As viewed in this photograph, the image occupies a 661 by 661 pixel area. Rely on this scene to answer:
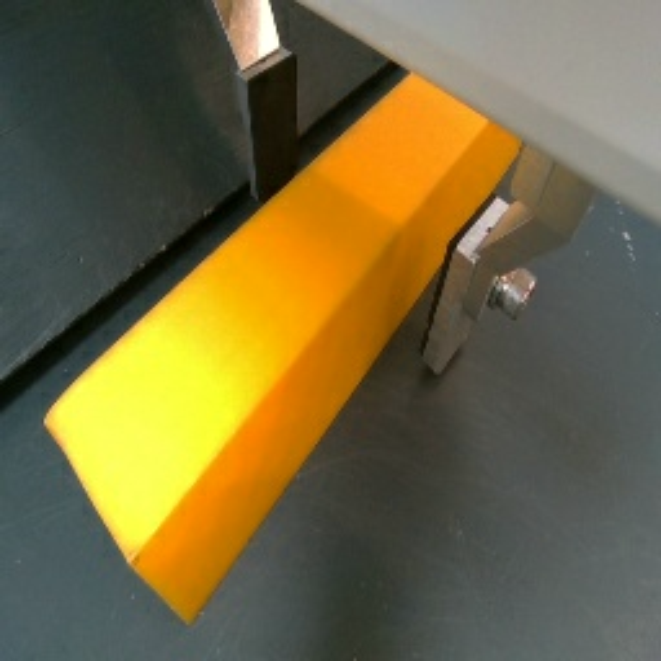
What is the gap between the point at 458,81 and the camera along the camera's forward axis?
6.1cm

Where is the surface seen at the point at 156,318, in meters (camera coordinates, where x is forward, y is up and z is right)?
(0.100, 0.003, -0.041)

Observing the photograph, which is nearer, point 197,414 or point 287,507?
point 197,414

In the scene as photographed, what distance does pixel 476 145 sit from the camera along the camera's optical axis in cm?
14.1

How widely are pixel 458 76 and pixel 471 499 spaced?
85 mm

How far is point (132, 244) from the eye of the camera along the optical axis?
151 millimetres

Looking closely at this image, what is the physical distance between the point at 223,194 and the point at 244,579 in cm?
11.7

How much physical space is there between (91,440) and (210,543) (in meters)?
0.03

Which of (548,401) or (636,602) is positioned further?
(548,401)

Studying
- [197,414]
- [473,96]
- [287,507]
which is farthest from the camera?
[287,507]

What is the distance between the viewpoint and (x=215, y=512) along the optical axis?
3.52 inches

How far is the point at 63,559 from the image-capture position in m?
0.11

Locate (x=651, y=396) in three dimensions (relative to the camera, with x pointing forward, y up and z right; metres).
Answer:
(0.126, -0.015, 0.104)

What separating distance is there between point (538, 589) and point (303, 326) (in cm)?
7.7

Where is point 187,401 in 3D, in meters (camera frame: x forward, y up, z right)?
(0.089, -0.011, -0.030)

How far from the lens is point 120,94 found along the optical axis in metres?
0.15

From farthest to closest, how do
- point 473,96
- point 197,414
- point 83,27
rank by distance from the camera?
point 83,27 → point 197,414 → point 473,96

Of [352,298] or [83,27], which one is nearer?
[352,298]

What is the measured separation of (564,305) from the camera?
0.15 meters

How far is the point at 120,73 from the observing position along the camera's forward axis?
151 millimetres

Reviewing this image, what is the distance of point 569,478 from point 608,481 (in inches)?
0.41

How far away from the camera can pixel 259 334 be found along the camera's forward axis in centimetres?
9.7

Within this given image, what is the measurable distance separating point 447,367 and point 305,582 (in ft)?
0.22
